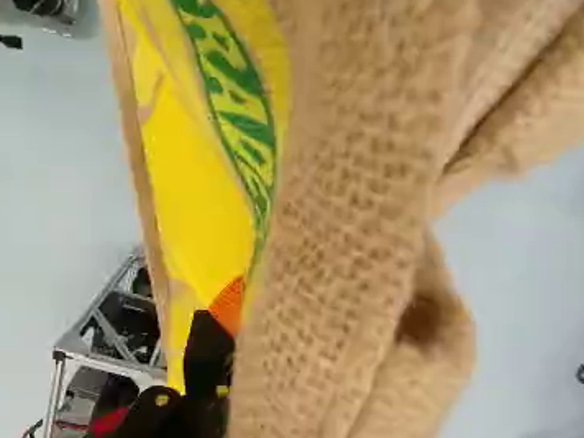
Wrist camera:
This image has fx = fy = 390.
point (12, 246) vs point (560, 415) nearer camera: Point (12, 246).
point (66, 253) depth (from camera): 1178 millimetres.
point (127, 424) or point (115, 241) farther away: Point (115, 241).
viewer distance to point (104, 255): 1188 millimetres.
